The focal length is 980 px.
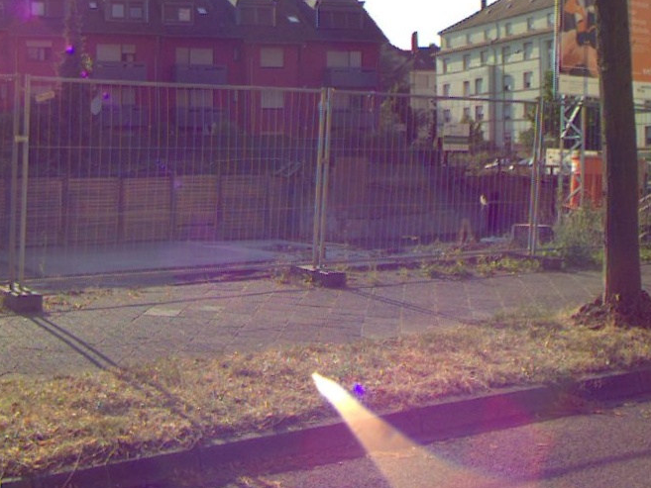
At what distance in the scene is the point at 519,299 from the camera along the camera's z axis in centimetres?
887

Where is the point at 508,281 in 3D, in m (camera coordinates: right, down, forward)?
(1.81, 0.34, 10.62)

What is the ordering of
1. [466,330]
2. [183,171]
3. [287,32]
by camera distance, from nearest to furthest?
1. [466,330]
2. [183,171]
3. [287,32]

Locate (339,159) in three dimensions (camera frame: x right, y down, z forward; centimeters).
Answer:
(66, -475, 5761)

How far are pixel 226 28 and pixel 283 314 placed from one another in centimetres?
6062

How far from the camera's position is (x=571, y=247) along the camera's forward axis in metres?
13.3

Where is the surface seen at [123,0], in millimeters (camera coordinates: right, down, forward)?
(-13380, -15589, 62829)

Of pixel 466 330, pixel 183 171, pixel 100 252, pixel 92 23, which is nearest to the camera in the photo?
pixel 466 330

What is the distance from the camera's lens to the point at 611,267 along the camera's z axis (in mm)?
8512

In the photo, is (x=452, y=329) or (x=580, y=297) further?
(x=580, y=297)

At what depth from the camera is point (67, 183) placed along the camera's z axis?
45665 millimetres

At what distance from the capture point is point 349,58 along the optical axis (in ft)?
227

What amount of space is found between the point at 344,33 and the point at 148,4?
570 inches

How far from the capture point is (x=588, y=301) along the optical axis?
27.9 ft

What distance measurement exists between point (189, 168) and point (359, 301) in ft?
137

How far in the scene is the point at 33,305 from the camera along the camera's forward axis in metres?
8.08

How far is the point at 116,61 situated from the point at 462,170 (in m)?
23.1

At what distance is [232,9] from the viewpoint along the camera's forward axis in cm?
6735

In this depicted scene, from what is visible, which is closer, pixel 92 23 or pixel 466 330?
pixel 466 330

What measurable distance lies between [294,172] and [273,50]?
15121 mm

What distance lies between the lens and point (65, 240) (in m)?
43.9

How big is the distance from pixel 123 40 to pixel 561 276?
55766mm

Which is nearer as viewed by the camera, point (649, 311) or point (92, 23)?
point (649, 311)
